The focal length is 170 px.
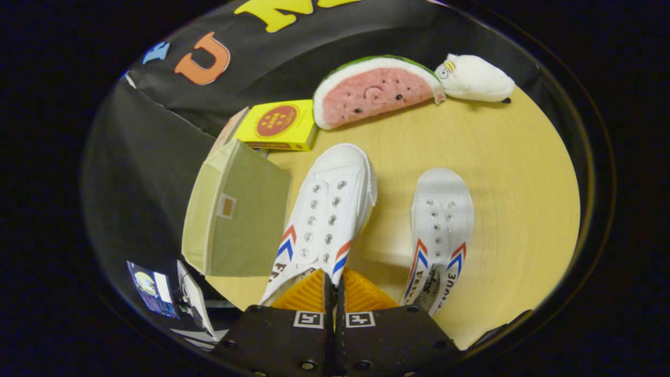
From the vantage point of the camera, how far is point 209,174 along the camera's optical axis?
0.371 meters

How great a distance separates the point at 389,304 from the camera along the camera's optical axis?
0.075 metres

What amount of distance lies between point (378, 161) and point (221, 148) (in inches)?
12.54

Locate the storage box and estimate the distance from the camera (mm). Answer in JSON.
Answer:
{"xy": [237, 209], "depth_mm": 263}

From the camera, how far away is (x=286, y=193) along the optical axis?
0.377 metres

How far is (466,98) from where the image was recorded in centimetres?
22.3

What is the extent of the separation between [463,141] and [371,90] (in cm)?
20.2

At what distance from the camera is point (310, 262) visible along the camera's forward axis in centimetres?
13.0

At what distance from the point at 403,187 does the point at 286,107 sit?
40.0 cm

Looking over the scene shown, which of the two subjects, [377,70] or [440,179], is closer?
[440,179]

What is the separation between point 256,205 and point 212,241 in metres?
0.120

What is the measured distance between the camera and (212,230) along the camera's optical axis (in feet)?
0.692

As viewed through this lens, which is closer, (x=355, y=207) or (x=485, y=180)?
(x=355, y=207)

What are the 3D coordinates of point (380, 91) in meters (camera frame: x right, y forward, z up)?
(0.085, 0.267, 0.211)

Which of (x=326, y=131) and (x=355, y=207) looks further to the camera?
(x=326, y=131)

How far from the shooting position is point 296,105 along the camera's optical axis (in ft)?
1.395

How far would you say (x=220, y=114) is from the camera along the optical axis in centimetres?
63.9

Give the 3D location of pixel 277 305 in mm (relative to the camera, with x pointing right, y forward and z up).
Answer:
(-35, 76, -80)
